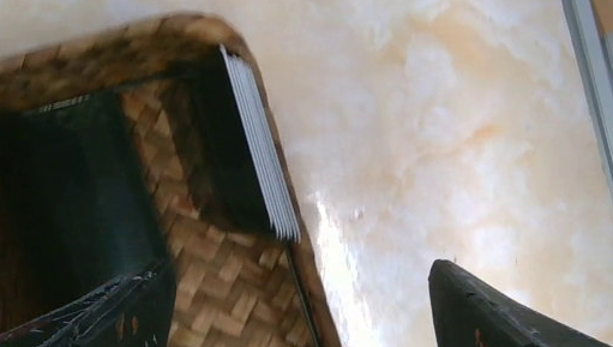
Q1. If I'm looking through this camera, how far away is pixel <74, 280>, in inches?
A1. 8.6 inches.

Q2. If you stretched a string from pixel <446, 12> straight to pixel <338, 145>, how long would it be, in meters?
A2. 0.082 meters.

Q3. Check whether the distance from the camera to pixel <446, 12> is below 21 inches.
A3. Yes.

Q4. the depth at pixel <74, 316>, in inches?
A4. 3.8 inches.

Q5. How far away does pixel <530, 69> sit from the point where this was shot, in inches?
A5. 10.1 inches.

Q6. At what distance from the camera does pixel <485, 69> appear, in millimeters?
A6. 252 millimeters.

